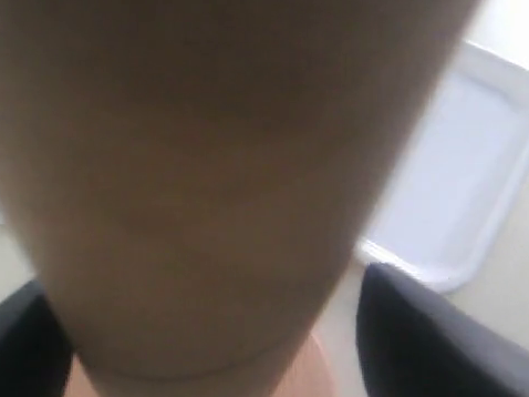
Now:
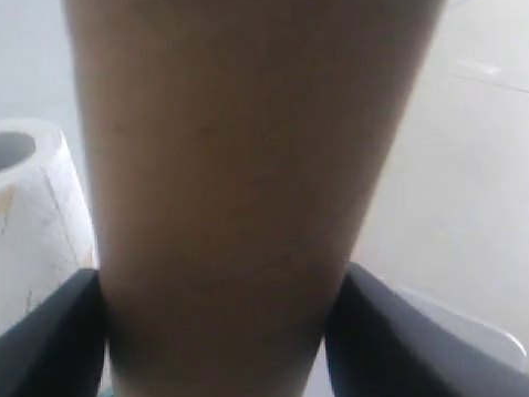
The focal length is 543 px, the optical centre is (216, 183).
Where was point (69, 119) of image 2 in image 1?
out of view
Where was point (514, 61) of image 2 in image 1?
out of view
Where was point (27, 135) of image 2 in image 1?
out of view
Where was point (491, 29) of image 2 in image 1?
out of view
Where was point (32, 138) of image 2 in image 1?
out of view
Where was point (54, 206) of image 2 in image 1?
out of view
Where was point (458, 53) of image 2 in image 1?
out of view
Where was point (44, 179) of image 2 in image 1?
out of view
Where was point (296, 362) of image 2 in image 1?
on the gripper
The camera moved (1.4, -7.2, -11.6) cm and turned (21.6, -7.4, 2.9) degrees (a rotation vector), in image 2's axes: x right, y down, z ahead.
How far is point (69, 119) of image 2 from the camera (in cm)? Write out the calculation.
Match in image 1: out of view, so can't triangulate
Estimated depth ≈ 58.5 cm
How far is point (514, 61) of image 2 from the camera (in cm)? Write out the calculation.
Match in image 1: out of view, so can't triangulate
Estimated depth ≈ 88.4 cm
